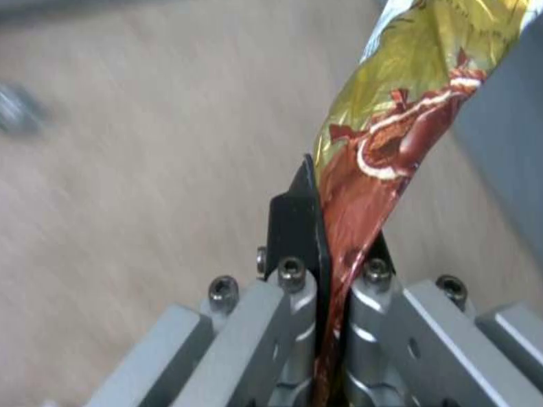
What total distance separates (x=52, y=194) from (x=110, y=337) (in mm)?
210

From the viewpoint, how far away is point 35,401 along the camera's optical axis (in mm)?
304

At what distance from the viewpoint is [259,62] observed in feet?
1.86

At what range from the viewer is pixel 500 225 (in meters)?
0.33

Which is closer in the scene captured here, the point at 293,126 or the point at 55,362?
the point at 55,362

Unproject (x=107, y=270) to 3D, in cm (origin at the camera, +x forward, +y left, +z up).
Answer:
(37.1, 17.6, -5.4)

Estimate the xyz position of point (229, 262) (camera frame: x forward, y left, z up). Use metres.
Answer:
(0.354, 0.043, -0.046)

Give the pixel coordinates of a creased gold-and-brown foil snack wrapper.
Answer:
(412, 106)

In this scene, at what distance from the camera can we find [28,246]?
0.41 m

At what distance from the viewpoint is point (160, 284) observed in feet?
1.15

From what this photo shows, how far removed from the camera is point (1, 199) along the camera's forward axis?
461mm

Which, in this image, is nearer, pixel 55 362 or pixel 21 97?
pixel 55 362

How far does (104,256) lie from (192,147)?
0.15 m

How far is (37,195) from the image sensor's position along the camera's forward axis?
455 mm

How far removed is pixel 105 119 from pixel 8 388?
31.4 centimetres

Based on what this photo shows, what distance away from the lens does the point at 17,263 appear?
395 millimetres

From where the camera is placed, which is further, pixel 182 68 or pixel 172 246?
pixel 182 68

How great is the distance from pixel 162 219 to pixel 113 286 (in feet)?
0.25
